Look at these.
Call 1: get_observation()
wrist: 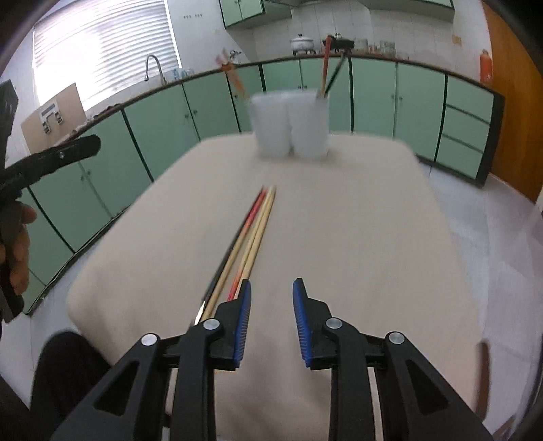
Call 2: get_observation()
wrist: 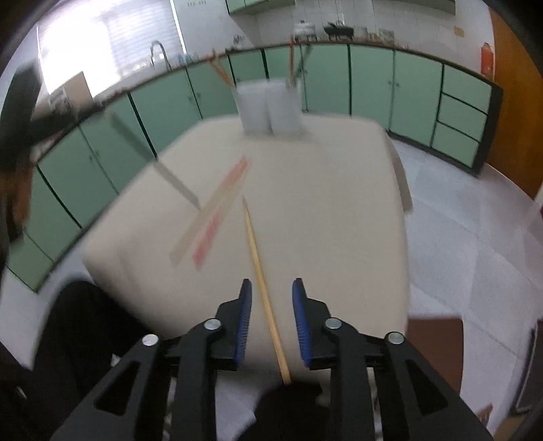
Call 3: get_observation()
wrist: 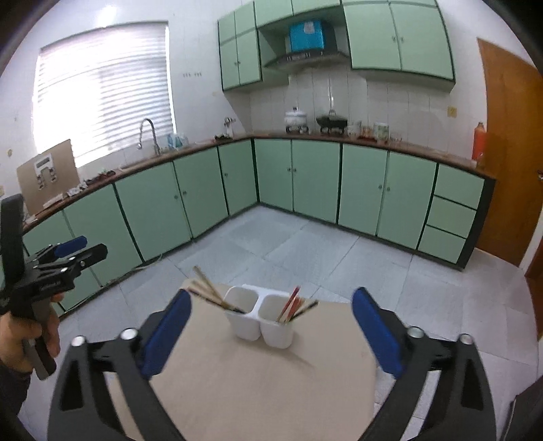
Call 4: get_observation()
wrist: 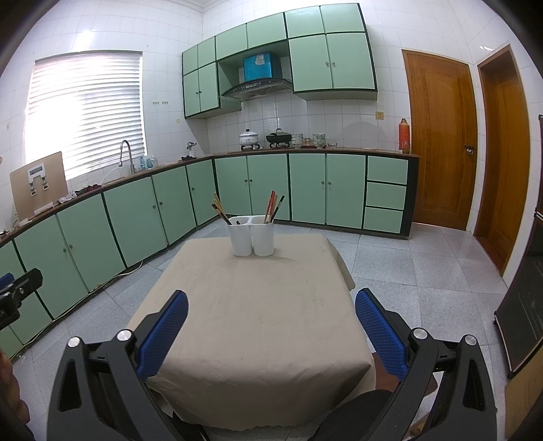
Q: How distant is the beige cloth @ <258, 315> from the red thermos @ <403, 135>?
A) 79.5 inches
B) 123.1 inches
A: A
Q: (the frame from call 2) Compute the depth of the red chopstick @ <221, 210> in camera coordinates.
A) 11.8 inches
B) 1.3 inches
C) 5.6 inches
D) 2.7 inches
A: A
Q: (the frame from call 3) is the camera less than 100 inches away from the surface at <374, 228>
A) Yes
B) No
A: A
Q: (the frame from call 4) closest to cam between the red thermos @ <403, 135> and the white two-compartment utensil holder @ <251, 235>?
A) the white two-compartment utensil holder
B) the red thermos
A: A
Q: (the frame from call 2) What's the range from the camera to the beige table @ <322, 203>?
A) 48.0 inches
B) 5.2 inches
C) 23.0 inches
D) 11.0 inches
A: D
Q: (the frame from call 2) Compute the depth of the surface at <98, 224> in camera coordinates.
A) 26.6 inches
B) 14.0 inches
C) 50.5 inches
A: B
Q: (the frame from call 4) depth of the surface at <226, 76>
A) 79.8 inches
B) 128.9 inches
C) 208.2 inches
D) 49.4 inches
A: A
